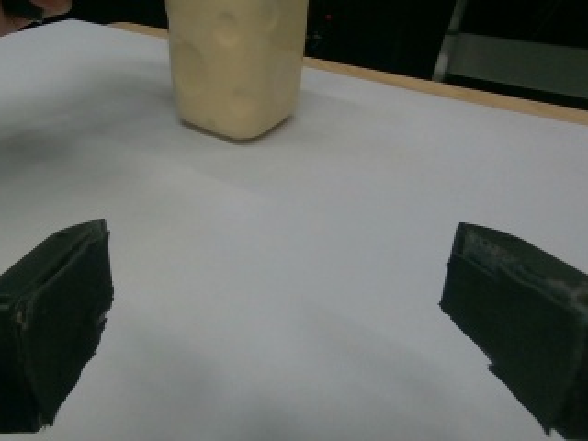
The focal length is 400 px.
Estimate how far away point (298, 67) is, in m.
0.31
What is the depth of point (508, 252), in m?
0.07
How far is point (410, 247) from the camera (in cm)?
21.5
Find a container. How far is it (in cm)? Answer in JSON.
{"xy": [236, 37], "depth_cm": 25.3}
